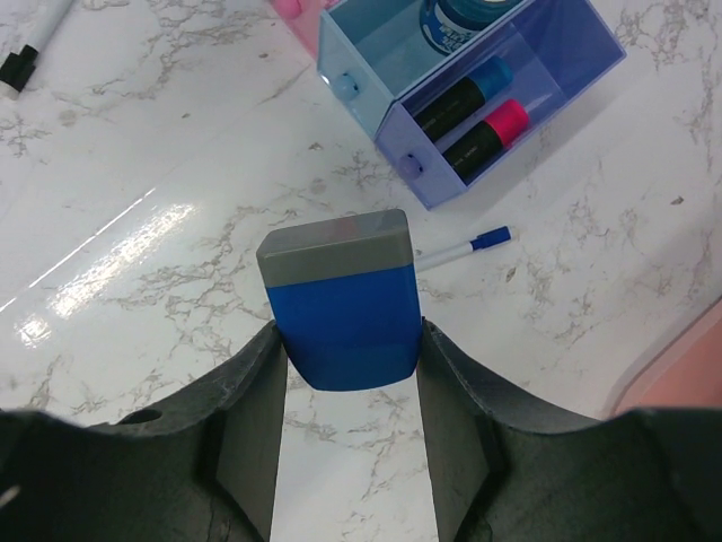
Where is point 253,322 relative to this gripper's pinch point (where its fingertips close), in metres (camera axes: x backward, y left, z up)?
(-0.191, 0.079, -0.018)

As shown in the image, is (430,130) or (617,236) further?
(617,236)

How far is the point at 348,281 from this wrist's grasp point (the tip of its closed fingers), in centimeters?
3.3

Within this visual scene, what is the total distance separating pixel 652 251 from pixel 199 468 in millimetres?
434

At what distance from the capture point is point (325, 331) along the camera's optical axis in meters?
0.127

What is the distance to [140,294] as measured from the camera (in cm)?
33.0

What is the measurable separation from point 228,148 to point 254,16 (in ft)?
0.366

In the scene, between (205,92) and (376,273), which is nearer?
(376,273)

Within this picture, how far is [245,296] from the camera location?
340mm

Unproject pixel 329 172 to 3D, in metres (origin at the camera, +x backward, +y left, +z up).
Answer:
(-0.354, 0.023, 0.080)

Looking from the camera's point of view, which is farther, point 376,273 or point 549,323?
point 549,323

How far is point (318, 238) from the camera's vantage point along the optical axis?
4.84 inches

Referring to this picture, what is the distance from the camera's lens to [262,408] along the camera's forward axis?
103 mm

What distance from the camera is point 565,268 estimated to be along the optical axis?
0.376 metres

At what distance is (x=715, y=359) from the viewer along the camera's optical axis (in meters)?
0.353

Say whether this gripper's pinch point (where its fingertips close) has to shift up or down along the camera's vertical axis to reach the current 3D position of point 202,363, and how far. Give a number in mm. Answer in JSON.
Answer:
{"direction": "down", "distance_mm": 48}

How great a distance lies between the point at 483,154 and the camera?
0.352 metres

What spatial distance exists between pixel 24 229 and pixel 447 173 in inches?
12.14

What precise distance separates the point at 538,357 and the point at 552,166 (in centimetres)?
16.4

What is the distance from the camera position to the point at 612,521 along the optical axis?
4.1 centimetres

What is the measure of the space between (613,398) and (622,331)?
0.058 metres

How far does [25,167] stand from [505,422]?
38.7cm

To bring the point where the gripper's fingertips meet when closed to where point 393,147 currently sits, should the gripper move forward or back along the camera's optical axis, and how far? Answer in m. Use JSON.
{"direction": "forward", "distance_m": 0.188}

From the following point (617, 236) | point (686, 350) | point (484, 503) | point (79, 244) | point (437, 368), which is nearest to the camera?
point (484, 503)

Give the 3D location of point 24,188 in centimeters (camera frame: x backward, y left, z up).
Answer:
(-32.4, 24.8, 6.2)

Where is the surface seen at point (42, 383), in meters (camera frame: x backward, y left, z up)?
(-0.318, 0.230, -0.081)

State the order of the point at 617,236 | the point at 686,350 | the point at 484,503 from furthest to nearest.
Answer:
the point at 617,236
the point at 686,350
the point at 484,503
